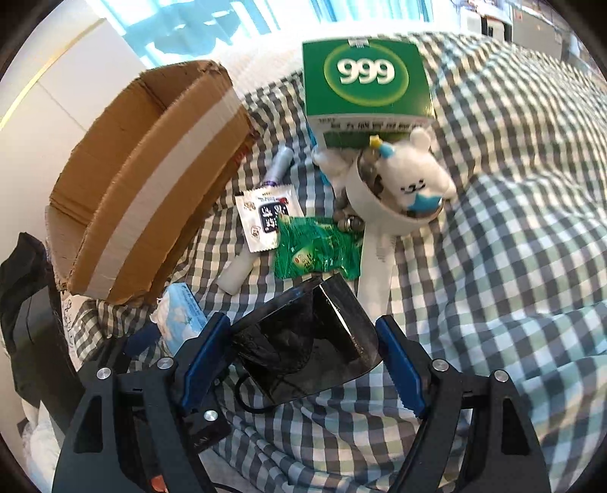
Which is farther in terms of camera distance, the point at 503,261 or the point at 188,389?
the point at 503,261

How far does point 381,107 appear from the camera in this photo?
0.119m

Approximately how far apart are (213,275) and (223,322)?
5.86 inches

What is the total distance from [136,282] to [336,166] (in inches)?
8.86

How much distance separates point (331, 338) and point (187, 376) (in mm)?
62

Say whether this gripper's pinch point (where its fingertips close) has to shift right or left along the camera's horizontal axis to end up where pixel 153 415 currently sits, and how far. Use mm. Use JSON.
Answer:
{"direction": "left", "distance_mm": 44}

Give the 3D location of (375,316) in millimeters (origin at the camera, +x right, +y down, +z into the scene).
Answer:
(53, 45, 161)

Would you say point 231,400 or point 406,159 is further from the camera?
point 231,400

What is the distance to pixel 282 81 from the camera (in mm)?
246

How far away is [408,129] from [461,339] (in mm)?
139

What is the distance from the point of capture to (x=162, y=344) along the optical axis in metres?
0.219

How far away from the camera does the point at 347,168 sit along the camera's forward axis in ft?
0.601

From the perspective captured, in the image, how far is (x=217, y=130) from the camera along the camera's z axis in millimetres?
206

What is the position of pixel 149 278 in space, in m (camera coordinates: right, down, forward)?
(-0.164, 0.026, 0.212)

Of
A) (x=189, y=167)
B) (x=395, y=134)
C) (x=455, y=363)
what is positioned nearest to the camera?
(x=455, y=363)

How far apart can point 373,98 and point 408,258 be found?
119mm

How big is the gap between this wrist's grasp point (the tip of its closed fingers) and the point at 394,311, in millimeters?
75

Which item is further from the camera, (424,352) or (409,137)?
(409,137)

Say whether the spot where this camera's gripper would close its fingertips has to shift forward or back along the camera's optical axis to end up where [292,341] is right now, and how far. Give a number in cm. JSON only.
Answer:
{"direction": "back", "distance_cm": 2.8}

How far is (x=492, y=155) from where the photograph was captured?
0.447 feet

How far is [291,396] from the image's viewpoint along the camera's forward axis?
104 millimetres

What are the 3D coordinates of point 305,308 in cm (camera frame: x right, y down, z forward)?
(0.1, 2.4, 10.0)

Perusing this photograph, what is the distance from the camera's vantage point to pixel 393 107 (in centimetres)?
11.8

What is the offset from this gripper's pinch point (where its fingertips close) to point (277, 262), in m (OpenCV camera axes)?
(-0.022, -0.029, 0.064)

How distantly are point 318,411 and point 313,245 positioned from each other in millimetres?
125

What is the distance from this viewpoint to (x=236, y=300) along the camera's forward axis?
21.5 centimetres

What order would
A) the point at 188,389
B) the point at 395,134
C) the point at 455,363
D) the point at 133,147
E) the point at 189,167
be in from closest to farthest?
the point at 188,389 < the point at 455,363 < the point at 395,134 < the point at 189,167 < the point at 133,147
